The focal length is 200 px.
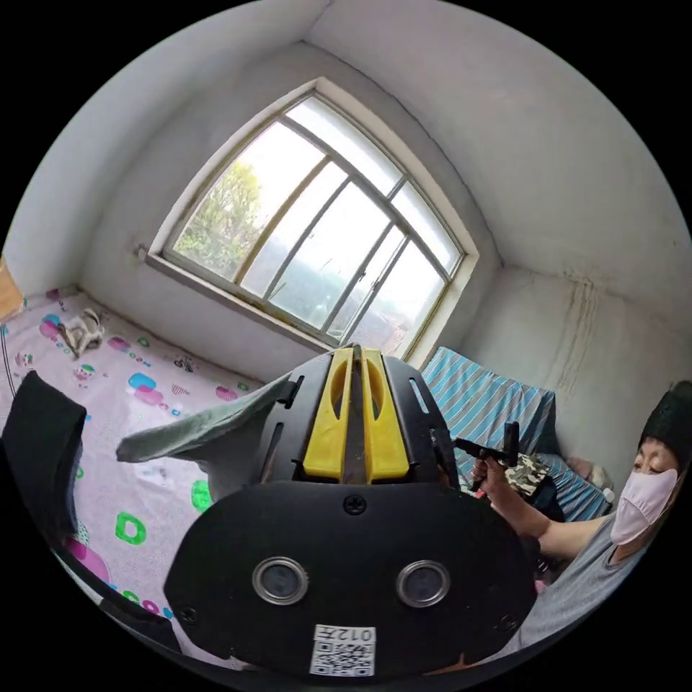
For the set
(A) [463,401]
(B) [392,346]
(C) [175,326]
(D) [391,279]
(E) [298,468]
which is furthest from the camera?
(B) [392,346]

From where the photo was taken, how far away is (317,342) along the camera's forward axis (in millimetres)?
1618

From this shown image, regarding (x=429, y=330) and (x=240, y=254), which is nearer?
(x=240, y=254)

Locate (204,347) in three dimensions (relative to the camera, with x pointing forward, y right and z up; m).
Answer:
(1.205, -0.997, 0.030)

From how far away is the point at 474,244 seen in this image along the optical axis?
2019 mm

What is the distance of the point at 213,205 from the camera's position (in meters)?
1.04

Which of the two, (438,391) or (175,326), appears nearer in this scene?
(175,326)

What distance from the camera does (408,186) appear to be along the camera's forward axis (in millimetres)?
1613

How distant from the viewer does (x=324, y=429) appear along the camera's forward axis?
74 millimetres

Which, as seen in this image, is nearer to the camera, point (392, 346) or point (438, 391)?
point (438, 391)

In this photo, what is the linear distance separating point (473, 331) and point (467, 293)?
557mm

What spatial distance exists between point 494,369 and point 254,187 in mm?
3034

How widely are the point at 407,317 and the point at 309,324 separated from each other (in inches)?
46.08

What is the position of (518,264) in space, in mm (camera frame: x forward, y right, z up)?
(2224, 2547, 1289)

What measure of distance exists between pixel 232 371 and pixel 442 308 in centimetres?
235.6

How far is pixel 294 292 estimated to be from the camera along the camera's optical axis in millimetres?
1594

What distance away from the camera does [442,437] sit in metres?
0.07

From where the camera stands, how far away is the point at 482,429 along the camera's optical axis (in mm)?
1351

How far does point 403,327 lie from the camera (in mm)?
2292

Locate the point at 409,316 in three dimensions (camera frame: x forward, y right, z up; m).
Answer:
(2.274, 0.708, 0.409)

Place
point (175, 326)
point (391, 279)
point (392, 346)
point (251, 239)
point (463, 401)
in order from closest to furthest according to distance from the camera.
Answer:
point (175, 326), point (251, 239), point (463, 401), point (391, 279), point (392, 346)

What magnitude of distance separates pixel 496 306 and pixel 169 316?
11.657 feet

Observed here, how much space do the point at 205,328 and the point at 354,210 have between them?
150.7 cm
